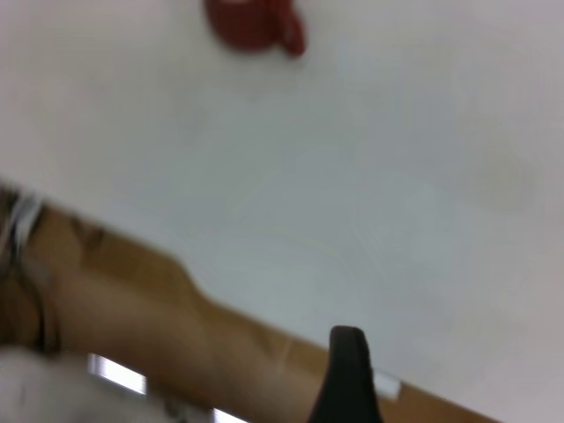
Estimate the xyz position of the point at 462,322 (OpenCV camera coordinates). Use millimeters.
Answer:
(176, 101, 514)

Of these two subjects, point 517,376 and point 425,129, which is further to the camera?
point 425,129

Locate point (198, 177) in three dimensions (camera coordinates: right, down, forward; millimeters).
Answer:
(-83, -41, 566)

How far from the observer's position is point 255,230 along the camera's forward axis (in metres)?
0.55

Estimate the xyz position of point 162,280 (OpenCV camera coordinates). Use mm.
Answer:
(-115, 65, 538)

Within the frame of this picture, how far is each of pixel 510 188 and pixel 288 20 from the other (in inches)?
11.02

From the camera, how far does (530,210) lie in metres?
0.54

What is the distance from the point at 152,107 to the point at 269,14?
167 millimetres

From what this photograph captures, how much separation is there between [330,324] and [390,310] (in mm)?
60

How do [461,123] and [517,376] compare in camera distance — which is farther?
[461,123]

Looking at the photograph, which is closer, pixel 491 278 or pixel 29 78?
pixel 491 278

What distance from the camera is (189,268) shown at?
1.772 feet

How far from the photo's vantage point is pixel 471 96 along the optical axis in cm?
57.7

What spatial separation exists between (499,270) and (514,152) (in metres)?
0.12

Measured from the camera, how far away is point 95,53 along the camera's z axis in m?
0.60

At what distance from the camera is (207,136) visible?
57.8 cm

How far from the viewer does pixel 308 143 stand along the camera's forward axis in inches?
22.48

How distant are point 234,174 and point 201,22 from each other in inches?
7.37

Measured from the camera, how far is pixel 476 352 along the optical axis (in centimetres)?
50.6

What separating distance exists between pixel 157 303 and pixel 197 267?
0.176 feet

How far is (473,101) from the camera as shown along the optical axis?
57.5cm
